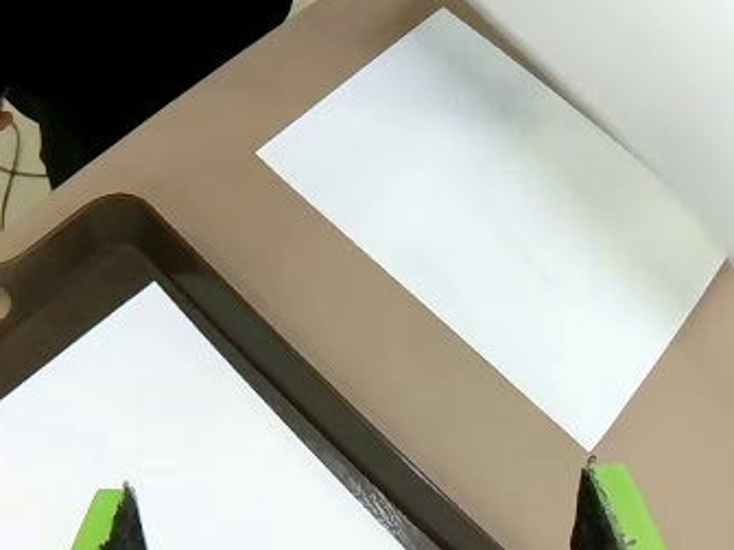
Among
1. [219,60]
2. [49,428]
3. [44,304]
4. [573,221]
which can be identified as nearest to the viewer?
[49,428]

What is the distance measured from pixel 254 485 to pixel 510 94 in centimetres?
34.5

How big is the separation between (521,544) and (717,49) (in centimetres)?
31.5

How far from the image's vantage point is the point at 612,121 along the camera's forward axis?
0.493 meters

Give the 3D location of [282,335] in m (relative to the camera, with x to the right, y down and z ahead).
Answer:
(-0.048, 0.035, 0.453)

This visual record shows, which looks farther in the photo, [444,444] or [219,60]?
[219,60]

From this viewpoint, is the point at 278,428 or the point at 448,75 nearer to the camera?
the point at 278,428

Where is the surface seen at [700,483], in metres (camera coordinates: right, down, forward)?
(0.224, 0.140, 0.485)

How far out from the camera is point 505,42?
0.609 metres

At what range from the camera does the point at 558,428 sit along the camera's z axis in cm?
48.6

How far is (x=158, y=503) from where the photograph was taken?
42.6 cm

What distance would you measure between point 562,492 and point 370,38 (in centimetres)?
35.9

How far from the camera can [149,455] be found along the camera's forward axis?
436mm

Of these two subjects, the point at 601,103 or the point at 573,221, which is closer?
the point at 601,103

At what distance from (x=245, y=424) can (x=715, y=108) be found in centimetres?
33.7

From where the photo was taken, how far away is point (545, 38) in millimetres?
482

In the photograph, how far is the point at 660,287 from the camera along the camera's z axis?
1.768ft

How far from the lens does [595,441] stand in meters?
0.486

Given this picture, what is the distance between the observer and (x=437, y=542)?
440 mm

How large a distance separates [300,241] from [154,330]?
112 millimetres

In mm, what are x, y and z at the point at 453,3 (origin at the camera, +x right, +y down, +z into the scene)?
(73, -222, 619)

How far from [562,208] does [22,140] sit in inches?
51.02

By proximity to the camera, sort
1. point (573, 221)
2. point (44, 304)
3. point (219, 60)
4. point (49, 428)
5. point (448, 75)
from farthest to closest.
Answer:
point (219, 60), point (448, 75), point (573, 221), point (44, 304), point (49, 428)
